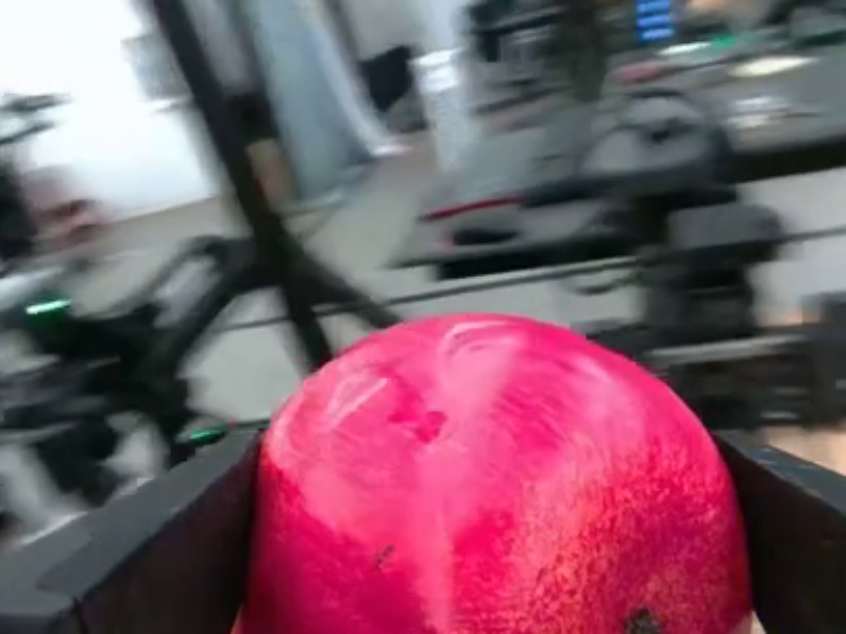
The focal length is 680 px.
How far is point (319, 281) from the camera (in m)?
0.639
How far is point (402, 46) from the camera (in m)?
4.924
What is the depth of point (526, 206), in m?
1.057
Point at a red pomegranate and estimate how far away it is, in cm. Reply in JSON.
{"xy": [499, 543], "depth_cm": 7.8}
